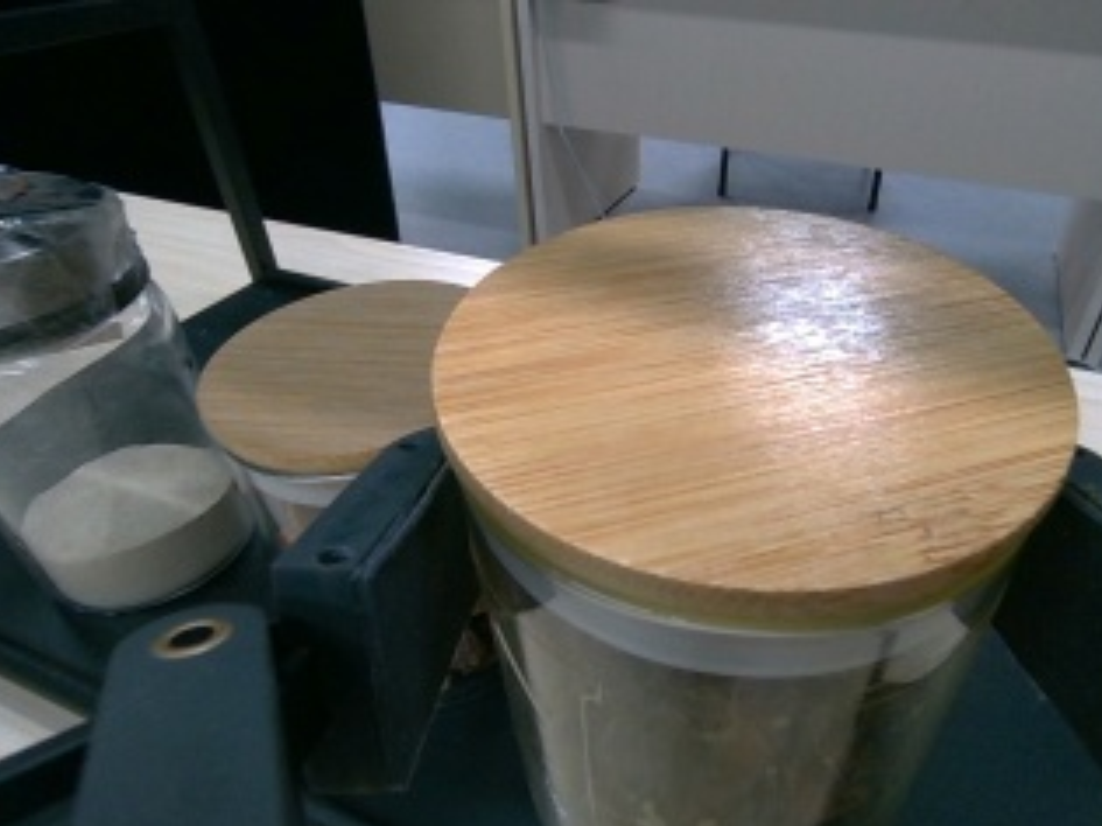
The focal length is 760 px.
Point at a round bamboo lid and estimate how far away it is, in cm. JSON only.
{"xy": [753, 397], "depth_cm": 6.5}
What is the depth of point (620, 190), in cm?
204.5
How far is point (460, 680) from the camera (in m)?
0.19
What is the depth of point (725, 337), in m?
0.07
